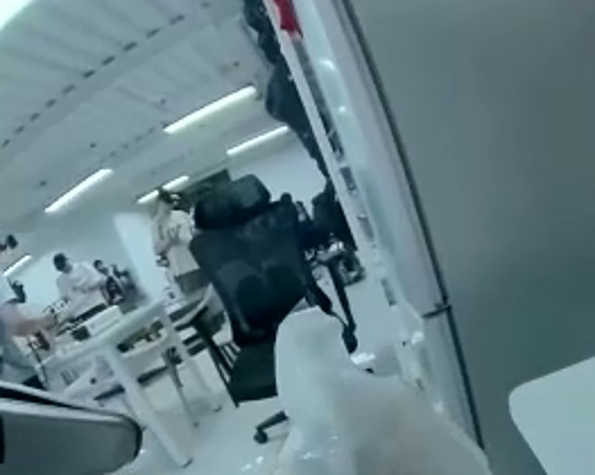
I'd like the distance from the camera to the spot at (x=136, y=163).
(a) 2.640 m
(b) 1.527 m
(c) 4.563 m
c

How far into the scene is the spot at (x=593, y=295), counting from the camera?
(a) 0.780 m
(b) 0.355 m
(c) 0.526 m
c

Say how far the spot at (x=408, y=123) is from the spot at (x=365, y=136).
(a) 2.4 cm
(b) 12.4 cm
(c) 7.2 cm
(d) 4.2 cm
c

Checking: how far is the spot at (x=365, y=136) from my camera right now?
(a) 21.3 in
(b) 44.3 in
a

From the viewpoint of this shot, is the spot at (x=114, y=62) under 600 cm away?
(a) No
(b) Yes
b

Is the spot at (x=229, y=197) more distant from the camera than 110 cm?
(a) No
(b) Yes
b

